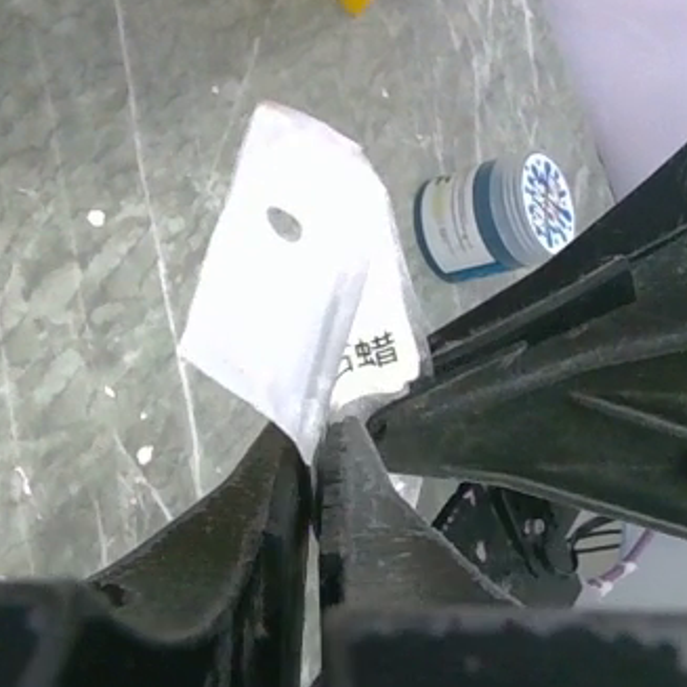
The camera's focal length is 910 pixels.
Q1. Let's figure out how wide the small white packet at (303, 230) is.
A1. Roughly 0.024 meters.

Q2. The small white packet at (303, 230) — real length?
A2. 0.043 meters or so.

Q3. Estimate how far from the lens the small white packet at (303, 230) is.
A3. It's roughly 0.139 meters from the lens.

